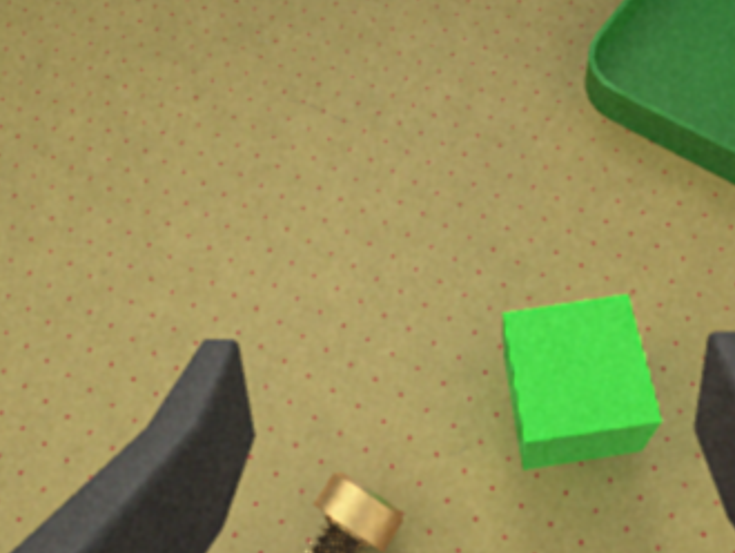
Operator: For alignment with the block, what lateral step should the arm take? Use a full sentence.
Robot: For the fingers to line up with the block, the hand should shift 2.9 centimetres right.
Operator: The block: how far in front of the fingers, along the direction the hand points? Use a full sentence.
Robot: The forward distance from the fingertips along the gripper's axis to the block is 7.2 centimetres.
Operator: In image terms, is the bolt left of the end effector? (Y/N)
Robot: Y
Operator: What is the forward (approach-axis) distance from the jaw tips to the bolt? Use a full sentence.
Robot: Along the tool axis, the bolt sits beyond the tool tip by 5.2 centimetres.
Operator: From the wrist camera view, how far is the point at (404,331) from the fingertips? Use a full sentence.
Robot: The Euclidean distance from the gripper fingertips to the point at (404,331) is 14.4 centimetres.
